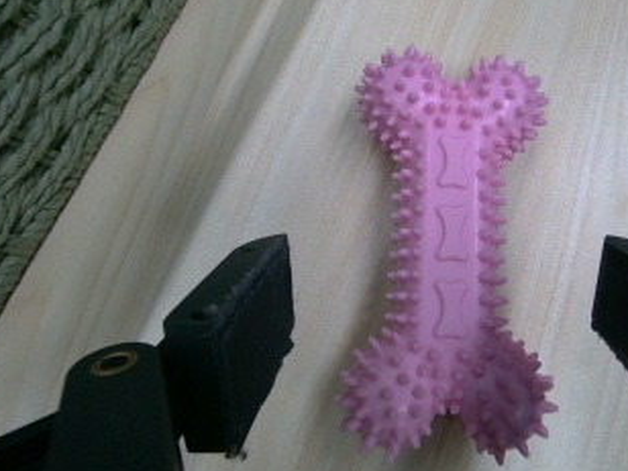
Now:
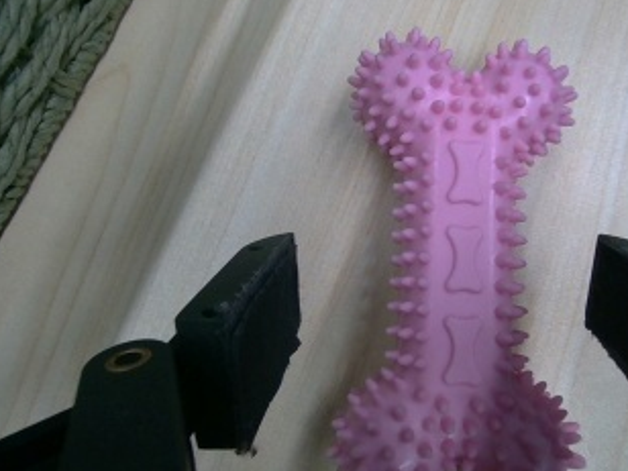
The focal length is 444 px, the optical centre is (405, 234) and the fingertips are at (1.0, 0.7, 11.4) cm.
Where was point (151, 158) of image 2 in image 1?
[185, 155]
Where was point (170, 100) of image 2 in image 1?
[202, 108]
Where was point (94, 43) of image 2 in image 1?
[141, 60]
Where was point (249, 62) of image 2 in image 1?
[270, 75]
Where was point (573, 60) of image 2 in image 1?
[549, 73]
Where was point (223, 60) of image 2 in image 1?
[247, 74]
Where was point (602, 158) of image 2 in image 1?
[575, 156]
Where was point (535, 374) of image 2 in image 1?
[515, 335]
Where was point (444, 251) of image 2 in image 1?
[435, 226]
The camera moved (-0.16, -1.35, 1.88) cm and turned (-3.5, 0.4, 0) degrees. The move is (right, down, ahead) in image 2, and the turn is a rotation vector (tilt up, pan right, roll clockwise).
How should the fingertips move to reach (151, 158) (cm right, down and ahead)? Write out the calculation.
Match in image 1: (185, 155)
Lens distortion: small
Without the rotation = (185, 155) rotated by (3.5, -0.4, 0) degrees = (178, 126)
Disparity in y = 126 − 158 = -32 px
Pixels from centre = 126 − 234 = -108 px
Depth = (focal length × move down − pixels from centre × move ahead) / disparity = (444 × (-1.35) − (-108) × 1.88) / (-32) = (-599.4 − (-203.04)) / (-32) = -396.36 / (-32) = 12.4 cm
Right of the camera = (x − centre x) × depth / focal length = (151 − 405) × 12.4 / 444 = -7.1 cm
Down from the camera = (y − centre y) × depth / focal length = (158 − 234) × 12.4 / 444 = -2.1 cm
From the fingertips = (right, down, depth) − fingertips = (-7.1, -2.1, 12.4) − (1.0, 0.7, 11.4) = (-8.1, -2.8, 1.0) cm
Would the fingertips close on that exact spot? no
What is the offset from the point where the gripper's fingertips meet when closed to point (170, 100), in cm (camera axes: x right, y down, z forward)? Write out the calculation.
Match in image 1: (202, 108)
Lens distortion: small
Without the rotation = (202, 108) rotated by (3.5, -0.4, 0) degrees = (194, 78)
Disparity in x = 194 − 170 = 24 px
Pixels from centre = 194 − 405 = -211 px
Depth = (focal length × move right − pixels from centre × move ahead) / disparity = (444 × (-0.16) − (-211) × 1.88) / 24 = (-71.04 − (-396.68)) / 24 = 325.64 / 24 = 13.6 cm
Right of the camera = (x − centre x) × depth / focal length = (170 − 405) × 13.6 / 444 = -7.2 cm
Down from the camera = (y − centre y) × depth / focal length = (100 − 234) × 13.6 / 444 = -4.1 cm
From the fingertips = (right, down, depth) − fingertips = (-7.2, -4.1, 13.6) − (1.0, 0.7, 11.4) = (-8.2, -4.8, 2.2) cm
Would the fingertips close on that exact spot? no
